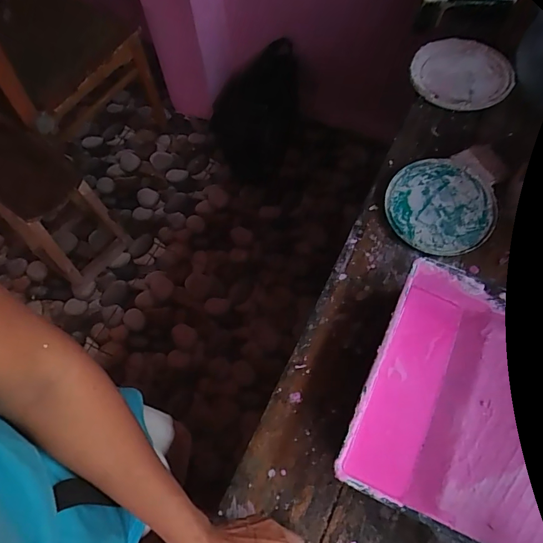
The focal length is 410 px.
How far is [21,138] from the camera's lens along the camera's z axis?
125.6cm

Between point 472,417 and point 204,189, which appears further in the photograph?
point 204,189

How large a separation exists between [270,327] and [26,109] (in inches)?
36.86

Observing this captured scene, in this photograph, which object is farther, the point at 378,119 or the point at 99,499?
the point at 378,119

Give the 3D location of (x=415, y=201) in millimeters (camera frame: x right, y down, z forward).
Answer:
(219, -107, 621)

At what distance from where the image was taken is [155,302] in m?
1.38

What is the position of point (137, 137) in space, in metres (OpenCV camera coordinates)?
(-0.548, -0.548, 1.680)

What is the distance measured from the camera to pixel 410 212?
2.020 ft

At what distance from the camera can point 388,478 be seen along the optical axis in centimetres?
46.0

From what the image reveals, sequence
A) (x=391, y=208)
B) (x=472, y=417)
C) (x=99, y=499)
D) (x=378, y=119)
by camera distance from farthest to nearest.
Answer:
1. (x=378, y=119)
2. (x=391, y=208)
3. (x=472, y=417)
4. (x=99, y=499)

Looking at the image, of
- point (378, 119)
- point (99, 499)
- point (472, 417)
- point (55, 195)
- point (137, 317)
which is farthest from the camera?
point (378, 119)

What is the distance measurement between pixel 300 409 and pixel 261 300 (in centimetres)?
84.4

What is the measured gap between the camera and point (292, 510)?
0.47 meters

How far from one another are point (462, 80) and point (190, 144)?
1.14m

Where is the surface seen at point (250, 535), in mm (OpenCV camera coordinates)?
(-20, 255, 396)

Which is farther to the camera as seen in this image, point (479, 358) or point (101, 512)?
point (479, 358)

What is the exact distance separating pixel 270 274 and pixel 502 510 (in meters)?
1.03

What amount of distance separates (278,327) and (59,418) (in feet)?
3.35

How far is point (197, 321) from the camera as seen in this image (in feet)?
4.34

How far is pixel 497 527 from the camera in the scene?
41.2cm

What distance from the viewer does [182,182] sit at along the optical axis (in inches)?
63.61

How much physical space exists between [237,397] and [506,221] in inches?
34.65

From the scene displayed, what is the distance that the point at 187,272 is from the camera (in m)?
1.40
